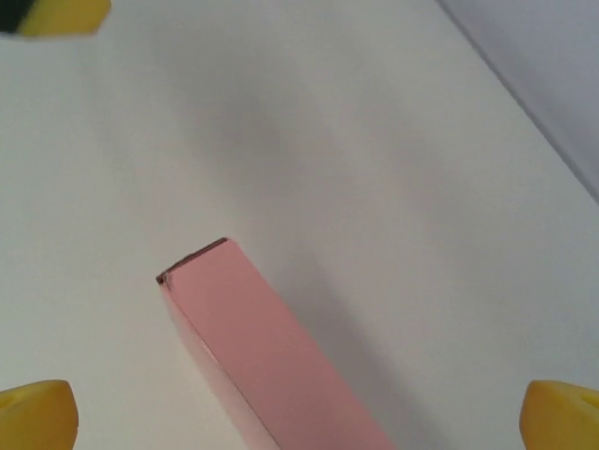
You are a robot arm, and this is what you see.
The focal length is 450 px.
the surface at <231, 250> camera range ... 217 mm
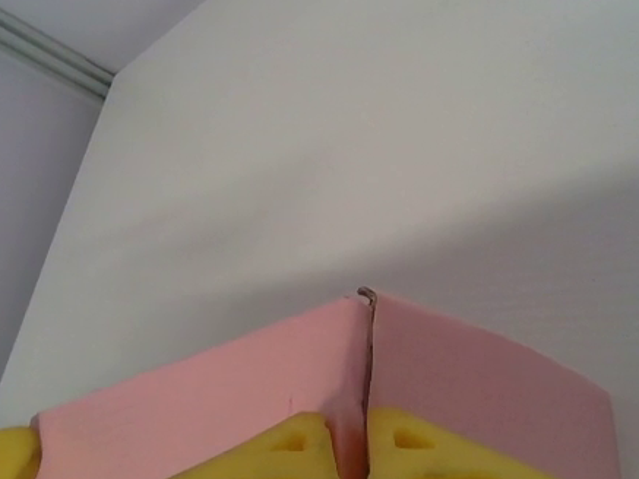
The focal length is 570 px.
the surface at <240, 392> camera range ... 108 mm
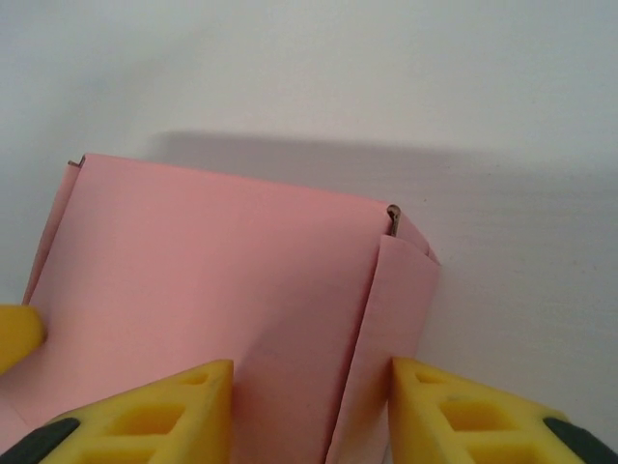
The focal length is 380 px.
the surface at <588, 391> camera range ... 88 mm
